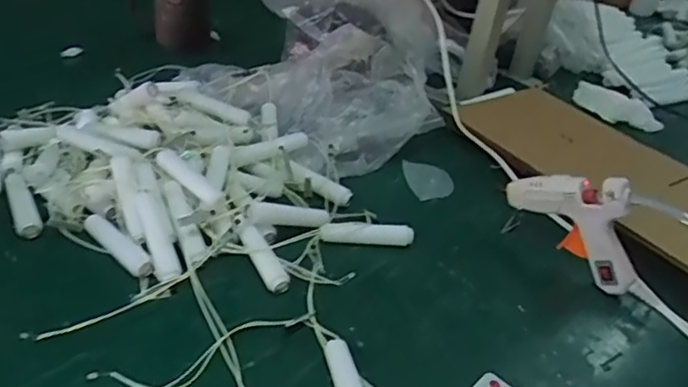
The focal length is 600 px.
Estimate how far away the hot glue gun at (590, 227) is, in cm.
57.1
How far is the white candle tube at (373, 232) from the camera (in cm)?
58.4
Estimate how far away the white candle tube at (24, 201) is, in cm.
56.2
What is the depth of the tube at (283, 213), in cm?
57.3
